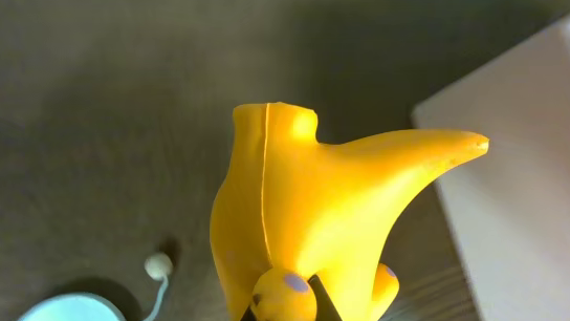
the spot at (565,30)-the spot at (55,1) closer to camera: spot at (565,30)
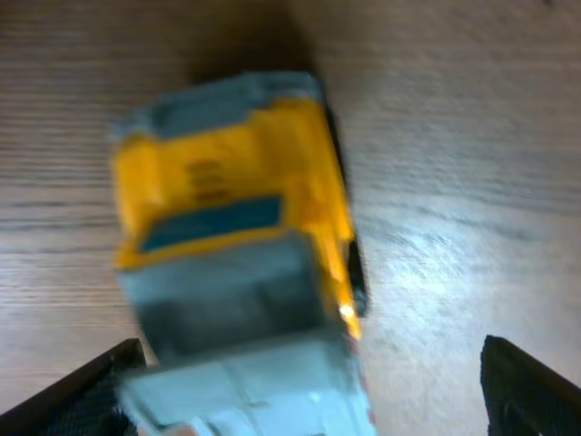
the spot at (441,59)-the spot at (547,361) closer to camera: spot at (441,59)
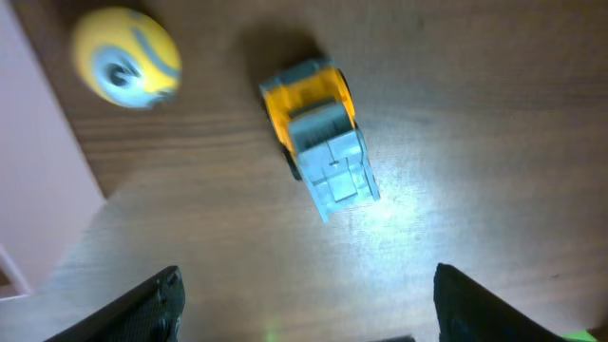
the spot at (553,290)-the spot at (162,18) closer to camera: spot at (162,18)
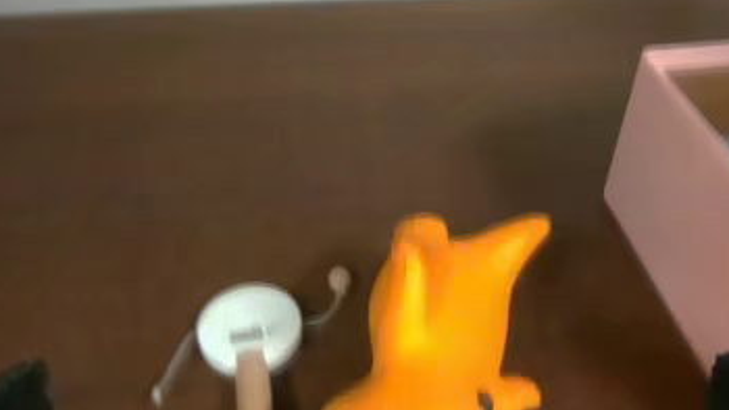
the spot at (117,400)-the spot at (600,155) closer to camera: spot at (117,400)
